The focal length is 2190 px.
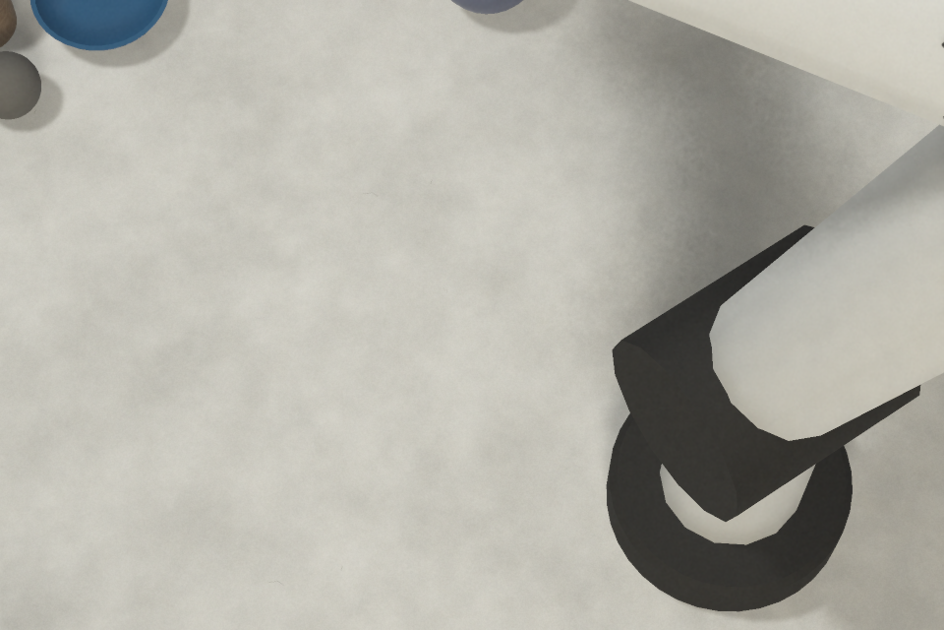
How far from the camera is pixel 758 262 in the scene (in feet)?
3.38

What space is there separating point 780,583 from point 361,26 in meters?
0.43

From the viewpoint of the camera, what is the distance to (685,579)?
1.15 meters

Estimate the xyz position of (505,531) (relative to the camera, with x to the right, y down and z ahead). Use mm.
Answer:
(18, 118, 1194)

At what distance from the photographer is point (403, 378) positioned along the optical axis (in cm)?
123.1

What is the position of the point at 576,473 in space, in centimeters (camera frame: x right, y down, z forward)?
(5.8, 8.8, 120.8)

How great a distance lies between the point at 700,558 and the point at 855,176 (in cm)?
26.9

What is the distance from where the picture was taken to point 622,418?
1.22 meters

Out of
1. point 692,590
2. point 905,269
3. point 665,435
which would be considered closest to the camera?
point 905,269

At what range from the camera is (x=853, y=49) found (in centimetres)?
63.2

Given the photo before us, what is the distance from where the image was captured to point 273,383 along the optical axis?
4.033ft

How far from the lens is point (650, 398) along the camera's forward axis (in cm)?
103.0

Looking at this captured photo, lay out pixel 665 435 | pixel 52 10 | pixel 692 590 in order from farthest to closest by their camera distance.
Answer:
pixel 52 10 → pixel 692 590 → pixel 665 435

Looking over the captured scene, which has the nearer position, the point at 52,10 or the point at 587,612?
the point at 587,612

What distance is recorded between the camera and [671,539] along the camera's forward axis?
1.16 m

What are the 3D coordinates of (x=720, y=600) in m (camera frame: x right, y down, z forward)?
(0.131, 0.151, 1.155)

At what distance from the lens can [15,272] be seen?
1.26 m

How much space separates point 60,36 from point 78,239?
4.96 inches

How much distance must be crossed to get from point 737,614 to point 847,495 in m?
0.09

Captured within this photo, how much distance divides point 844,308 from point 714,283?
21.9 centimetres

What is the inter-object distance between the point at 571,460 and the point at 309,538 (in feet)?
0.49

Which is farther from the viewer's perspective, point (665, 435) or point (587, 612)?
point (587, 612)
